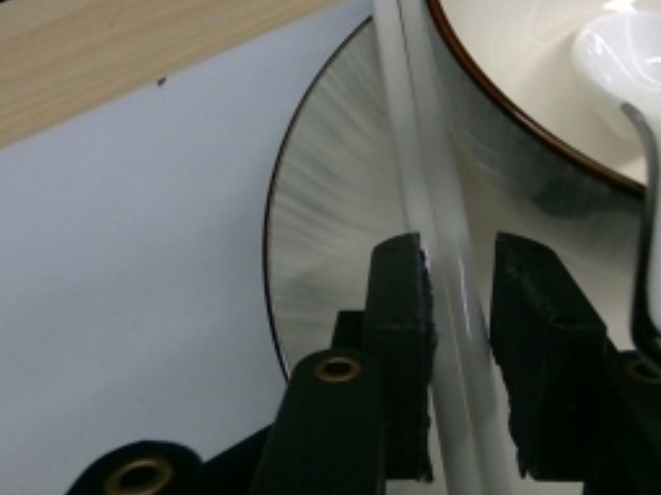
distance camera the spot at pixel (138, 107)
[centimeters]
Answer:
19.2 centimeters
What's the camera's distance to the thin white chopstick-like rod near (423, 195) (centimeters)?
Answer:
10.8 centimeters
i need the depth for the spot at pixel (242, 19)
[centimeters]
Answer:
22.9 centimeters
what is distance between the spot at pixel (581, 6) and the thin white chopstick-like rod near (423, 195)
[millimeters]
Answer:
73 millimeters
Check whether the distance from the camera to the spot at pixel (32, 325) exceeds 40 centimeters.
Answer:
no
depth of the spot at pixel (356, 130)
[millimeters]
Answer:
149 millimeters
